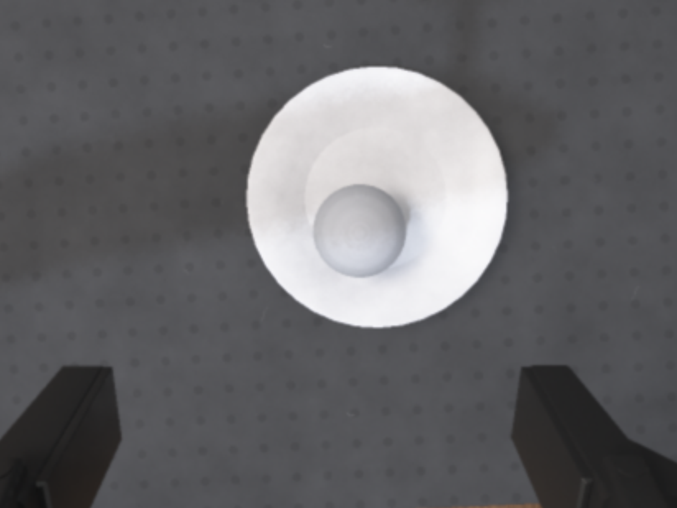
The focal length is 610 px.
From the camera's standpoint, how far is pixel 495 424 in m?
0.485

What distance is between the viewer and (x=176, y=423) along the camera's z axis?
1.618 feet

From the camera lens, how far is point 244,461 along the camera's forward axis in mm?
494

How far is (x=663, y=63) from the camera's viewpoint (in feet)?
1.507

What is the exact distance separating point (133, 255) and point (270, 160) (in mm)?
135

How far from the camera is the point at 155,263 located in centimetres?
48.4

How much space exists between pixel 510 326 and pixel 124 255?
12.14 inches

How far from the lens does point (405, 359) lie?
483 mm

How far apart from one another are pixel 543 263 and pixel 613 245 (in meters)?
0.056

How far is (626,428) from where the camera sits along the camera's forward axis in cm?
48.2

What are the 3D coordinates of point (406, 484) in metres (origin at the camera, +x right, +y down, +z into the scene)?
(0.054, 0.182, 0.491)

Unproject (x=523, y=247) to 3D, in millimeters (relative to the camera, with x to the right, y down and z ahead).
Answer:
(143, -5, 473)

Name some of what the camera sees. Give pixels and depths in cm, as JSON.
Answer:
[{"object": "ball", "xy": [359, 230], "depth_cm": 40.3}, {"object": "plate", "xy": [398, 157], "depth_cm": 46.7}]

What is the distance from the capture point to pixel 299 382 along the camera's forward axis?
1.599ft

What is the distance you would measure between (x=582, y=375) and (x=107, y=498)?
1.281 ft
